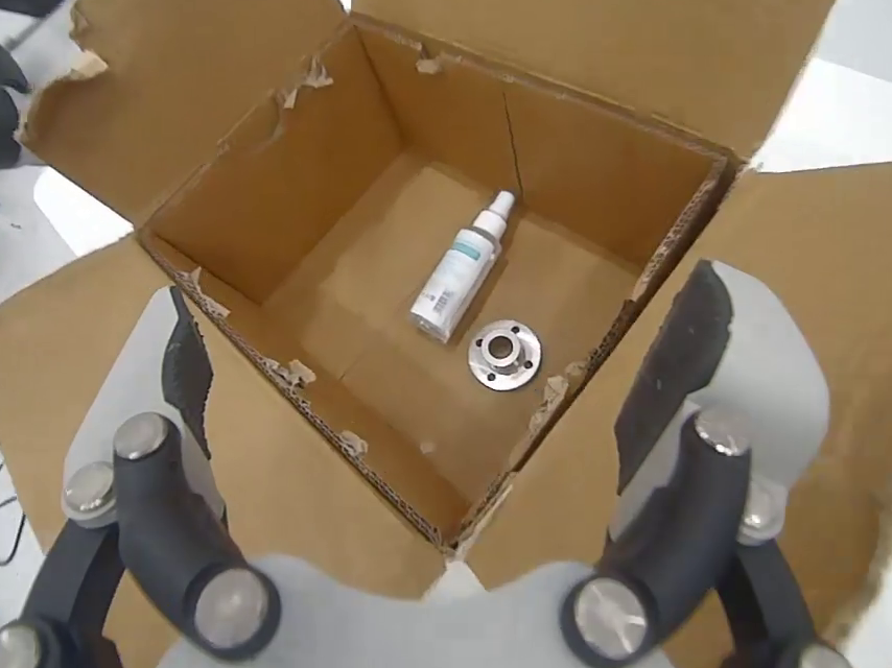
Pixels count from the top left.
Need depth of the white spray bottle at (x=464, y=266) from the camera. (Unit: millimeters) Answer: 399 mm
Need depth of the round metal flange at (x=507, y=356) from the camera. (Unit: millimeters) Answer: 387 mm
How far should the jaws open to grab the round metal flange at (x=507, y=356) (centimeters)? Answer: 5.8 cm
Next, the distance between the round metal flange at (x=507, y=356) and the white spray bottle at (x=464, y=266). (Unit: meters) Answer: 0.077 m
